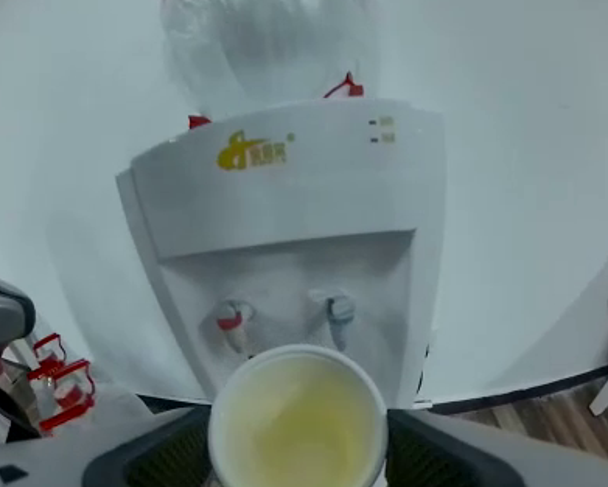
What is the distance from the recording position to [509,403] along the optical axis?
54.8 cm

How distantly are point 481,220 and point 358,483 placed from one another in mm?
519

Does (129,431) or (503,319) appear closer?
(129,431)

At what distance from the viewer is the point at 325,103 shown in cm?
16.1

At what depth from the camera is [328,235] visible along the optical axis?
18.7 centimetres

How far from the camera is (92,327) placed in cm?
65.1

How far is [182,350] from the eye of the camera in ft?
0.826

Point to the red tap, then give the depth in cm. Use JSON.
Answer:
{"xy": [232, 316], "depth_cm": 20.6}

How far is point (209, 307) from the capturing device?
0.831 ft

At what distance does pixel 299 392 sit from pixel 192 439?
54 mm

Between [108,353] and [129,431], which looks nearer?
[129,431]

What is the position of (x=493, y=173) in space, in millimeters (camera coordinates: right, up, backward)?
(374, 154, -400)

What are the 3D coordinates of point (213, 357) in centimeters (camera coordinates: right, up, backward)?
(-11.7, -14.3, -26.7)

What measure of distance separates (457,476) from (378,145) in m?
0.186

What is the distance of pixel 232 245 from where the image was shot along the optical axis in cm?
19.7

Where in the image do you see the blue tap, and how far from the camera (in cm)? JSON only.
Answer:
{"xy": [338, 305], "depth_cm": 19.8}

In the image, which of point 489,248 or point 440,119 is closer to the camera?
point 440,119

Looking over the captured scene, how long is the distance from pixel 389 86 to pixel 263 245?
0.391 m

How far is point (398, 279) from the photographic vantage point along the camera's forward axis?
200 mm
